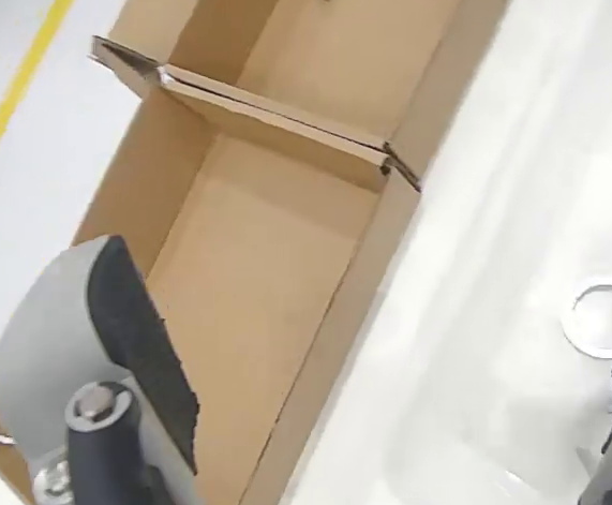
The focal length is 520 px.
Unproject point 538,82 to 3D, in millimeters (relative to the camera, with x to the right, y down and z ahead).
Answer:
(160, -119, 336)

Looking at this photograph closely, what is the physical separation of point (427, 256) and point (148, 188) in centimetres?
24.1

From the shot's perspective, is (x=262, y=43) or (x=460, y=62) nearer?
(x=460, y=62)

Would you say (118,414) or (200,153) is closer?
(118,414)

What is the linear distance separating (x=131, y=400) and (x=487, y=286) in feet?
0.907

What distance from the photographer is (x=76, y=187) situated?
1.644m

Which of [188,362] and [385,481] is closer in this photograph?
[385,481]

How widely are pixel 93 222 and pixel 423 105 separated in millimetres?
274

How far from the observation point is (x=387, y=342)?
0.346 meters

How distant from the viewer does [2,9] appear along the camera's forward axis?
205.5cm

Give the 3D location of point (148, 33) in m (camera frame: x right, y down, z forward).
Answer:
(-0.172, -0.240, 0.592)

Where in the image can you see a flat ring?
(602, 320)

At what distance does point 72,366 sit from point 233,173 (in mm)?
365

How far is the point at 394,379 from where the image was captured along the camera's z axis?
1.107ft

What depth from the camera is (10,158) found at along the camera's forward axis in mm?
1824

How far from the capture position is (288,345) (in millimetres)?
381

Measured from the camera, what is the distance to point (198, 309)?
0.432m

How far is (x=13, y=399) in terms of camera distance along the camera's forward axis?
0.300 feet
